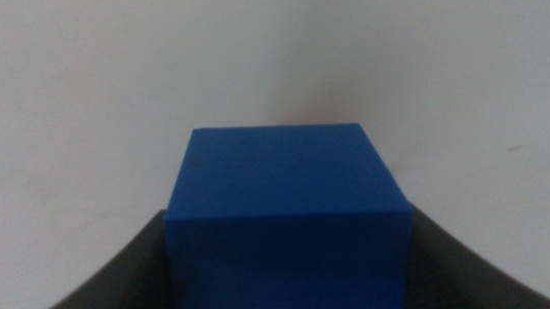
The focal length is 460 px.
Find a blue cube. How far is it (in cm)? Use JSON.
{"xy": [288, 216], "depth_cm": 10.6}
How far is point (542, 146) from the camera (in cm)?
29.5
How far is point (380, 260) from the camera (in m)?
0.11
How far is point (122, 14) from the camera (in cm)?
27.9
